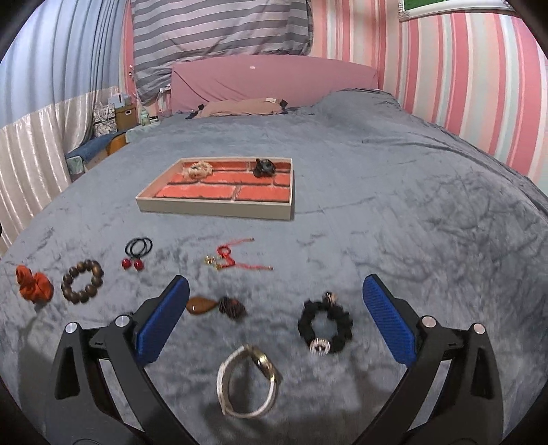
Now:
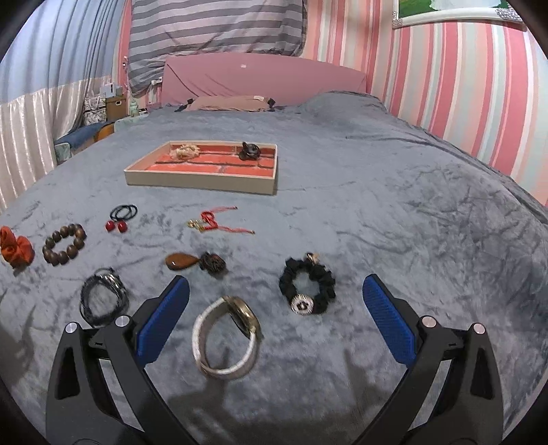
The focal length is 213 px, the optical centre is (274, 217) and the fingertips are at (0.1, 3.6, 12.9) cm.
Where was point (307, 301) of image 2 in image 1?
[324, 344]
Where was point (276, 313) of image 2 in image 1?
[295, 355]
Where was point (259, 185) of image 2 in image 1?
[276, 211]
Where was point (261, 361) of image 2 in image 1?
[279, 401]
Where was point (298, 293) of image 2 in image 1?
[316, 336]
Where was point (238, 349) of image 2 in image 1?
[259, 390]
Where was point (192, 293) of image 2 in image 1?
[213, 338]
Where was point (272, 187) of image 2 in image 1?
[289, 212]
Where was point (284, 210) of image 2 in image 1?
[301, 239]
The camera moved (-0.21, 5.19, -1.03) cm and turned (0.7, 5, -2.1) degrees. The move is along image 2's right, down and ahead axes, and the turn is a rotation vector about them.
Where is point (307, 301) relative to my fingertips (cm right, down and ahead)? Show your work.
Match in image 1: (324, 344)
Lens distortion: too large to triangulate
Depth by eye ≈ 20.1 cm
Right of the camera ≈ 3.3 cm
Down from the camera ≈ 8.4 cm
Offset = (right, down, depth) − fingertips = (3.3, 8.4, 20.1) − (0.1, 3.6, 12.9) = (3.2, 4.8, 7.2) cm
Between the fingers? no
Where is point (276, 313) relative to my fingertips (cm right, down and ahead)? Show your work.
Match in image 1: (295, 355)
Lens distortion: too large to triangulate
Depth by eye ≈ 19.8 cm
Right of the camera ≈ 0.3 cm
Down from the camera ≈ 9.6 cm
Offset = (right, down, depth) − fingertips = (0.3, 9.6, 19.8) − (0.1, 3.6, 12.9) = (0.2, 6.0, 6.9) cm
Between the fingers? no
